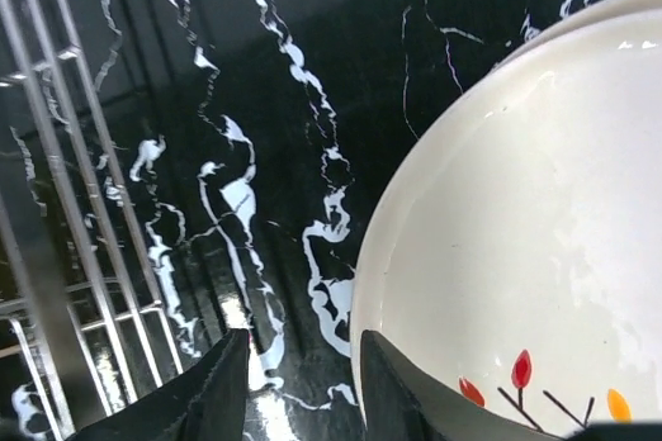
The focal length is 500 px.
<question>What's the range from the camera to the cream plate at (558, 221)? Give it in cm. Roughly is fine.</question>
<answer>approx. 18 cm</answer>
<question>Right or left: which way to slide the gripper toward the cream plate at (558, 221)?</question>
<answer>right</answer>
